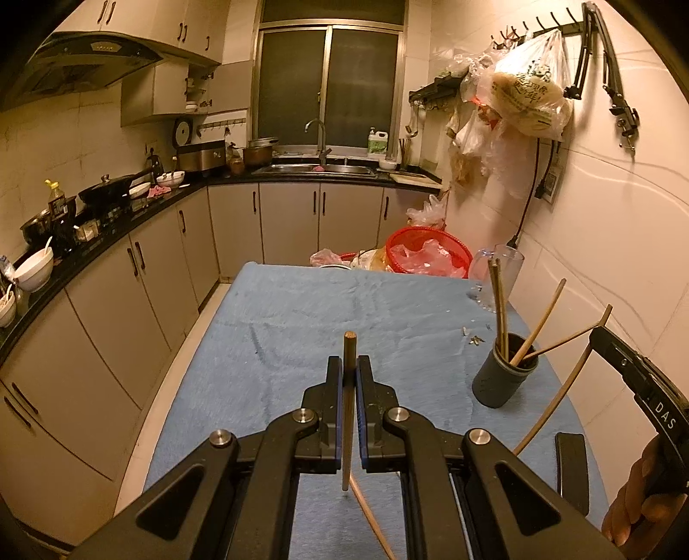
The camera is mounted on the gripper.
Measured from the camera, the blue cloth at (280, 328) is 47.1 cm away.
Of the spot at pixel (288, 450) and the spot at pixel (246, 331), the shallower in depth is the spot at pixel (288, 450).
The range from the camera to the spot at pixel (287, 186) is 141.7 cm.
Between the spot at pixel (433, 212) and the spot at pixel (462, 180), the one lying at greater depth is the spot at pixel (433, 212).
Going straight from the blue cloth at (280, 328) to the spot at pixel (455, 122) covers 126.7 cm.
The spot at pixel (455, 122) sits 102.4 cm from the camera.
